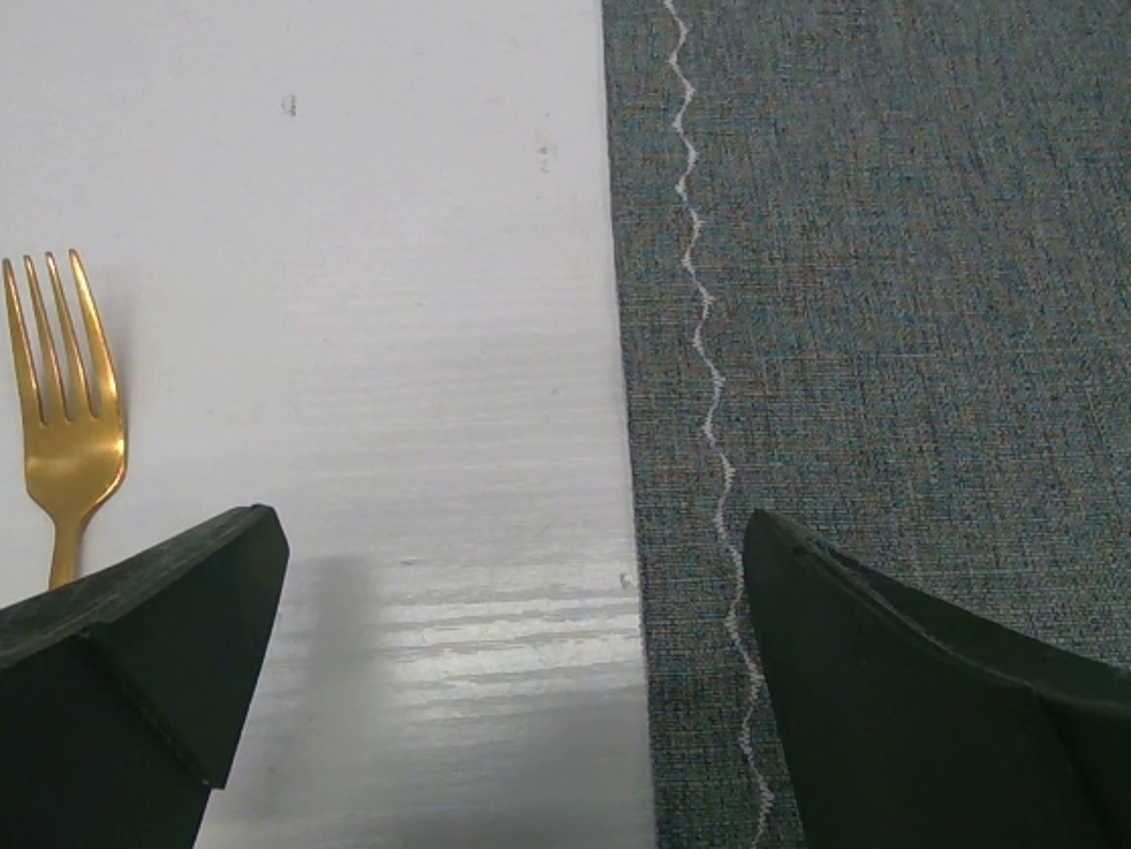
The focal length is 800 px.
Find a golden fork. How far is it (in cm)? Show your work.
Location: (76, 442)
Edge pixels: (23, 423), (122, 412)
Span in the image = √((122 - 23)² + (423 - 412)²) = 100 px
True span ≈ 2.3 cm
Distance from the camera = focal length × true span / span in the image = 800 × 2.3 / 100 = 18.4 cm
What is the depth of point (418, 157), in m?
0.216
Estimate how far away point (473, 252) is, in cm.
20.6
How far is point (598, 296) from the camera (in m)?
0.200
